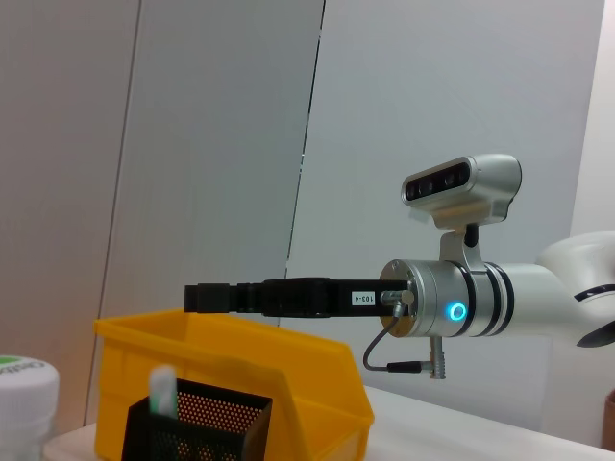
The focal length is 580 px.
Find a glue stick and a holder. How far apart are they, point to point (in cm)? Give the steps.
Glue stick: at (161, 389), depth ≈ 35.8 cm
Holder: at (197, 430), depth ≈ 33.5 cm
Offset across the image ≈ 3.1 cm
Depth offset = 35.8 - 33.5 = 2.3 cm
Total distance = sqrt(offset across the image^2 + depth offset^2) = sqrt(3.1^2 + 2.3^2) = 3.9 cm
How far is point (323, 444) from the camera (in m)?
0.55
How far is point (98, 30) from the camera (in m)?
0.53
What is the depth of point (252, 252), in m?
0.85
